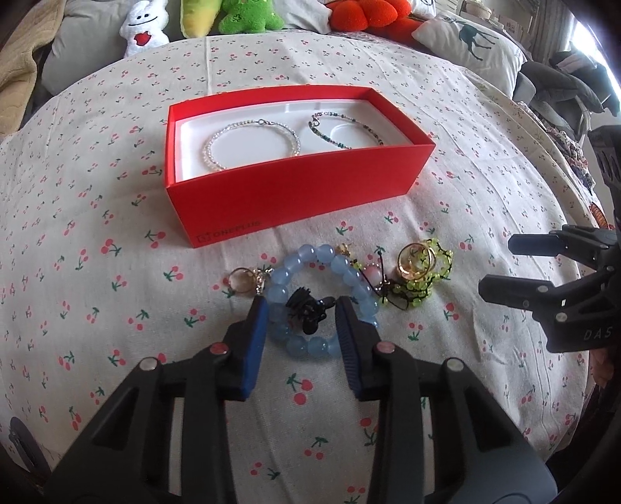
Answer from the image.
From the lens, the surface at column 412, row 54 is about 374 mm away.
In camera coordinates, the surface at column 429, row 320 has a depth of 130 mm.
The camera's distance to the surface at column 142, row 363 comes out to 62 mm.
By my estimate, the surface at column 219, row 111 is 154 mm from the camera.
